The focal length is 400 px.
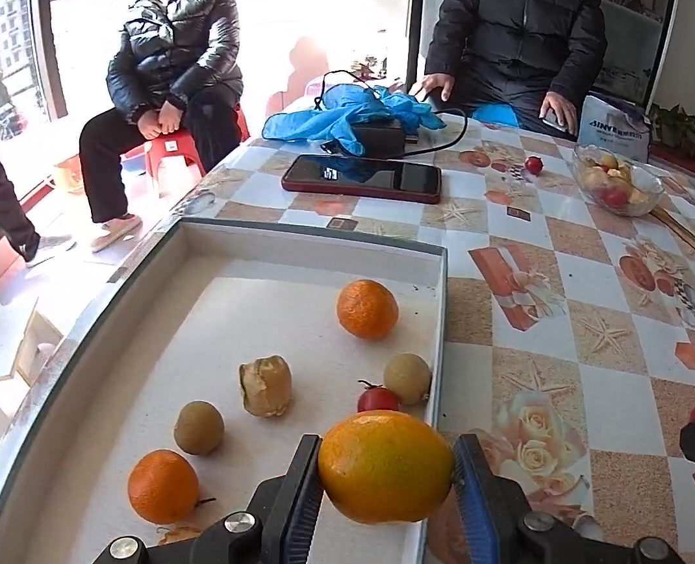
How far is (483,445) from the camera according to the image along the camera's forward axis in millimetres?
191

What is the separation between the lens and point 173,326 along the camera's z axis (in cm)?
25.5

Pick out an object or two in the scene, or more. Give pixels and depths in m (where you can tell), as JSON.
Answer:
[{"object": "held orange", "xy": [385, 466], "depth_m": 0.090}, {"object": "husked fruit", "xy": [178, 533]}, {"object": "tray", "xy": [189, 233], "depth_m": 0.302}, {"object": "cherry tomato", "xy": [376, 399], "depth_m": 0.192}]

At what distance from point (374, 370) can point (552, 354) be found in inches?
4.74

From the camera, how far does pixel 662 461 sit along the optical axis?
0.560ft

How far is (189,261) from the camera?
1.010ft

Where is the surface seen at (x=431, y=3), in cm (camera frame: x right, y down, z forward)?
(27.1, -105.5, 119.9)

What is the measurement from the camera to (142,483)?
5.57 inches

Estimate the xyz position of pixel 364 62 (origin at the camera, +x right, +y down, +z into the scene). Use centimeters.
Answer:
(3.7, -74.3, 119.9)

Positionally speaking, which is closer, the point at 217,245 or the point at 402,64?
the point at 217,245

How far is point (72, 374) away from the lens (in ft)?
0.625

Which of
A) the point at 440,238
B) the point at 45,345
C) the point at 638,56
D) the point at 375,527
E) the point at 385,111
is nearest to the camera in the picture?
the point at 375,527

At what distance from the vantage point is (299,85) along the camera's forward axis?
1.597 m

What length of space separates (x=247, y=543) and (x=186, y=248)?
0.276m

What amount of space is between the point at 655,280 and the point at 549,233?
119mm

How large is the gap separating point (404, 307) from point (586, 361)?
0.132 m

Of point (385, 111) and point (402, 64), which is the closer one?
point (385, 111)

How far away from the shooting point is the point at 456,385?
22.3 cm
